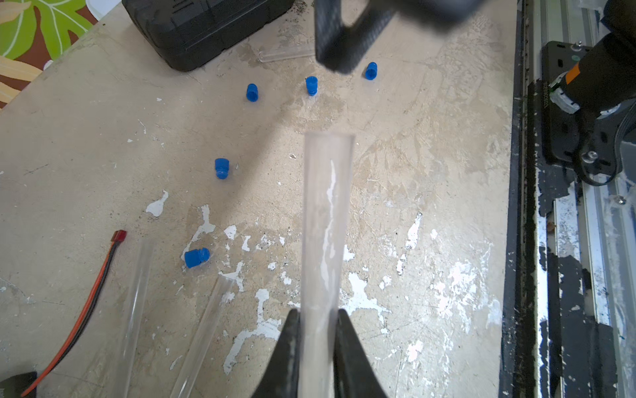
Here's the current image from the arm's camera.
The scene depth at the table at x=430, y=155 is 27.5 cm.
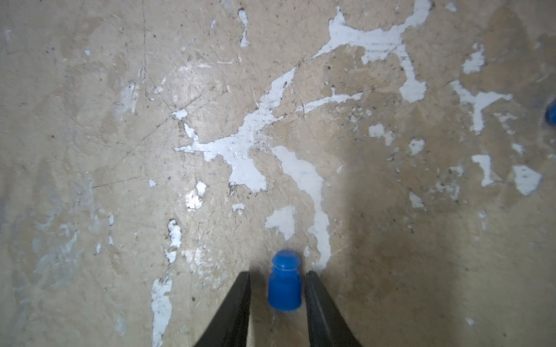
The scene depth at the stopper at x=285, y=285 is 8.7 cm.
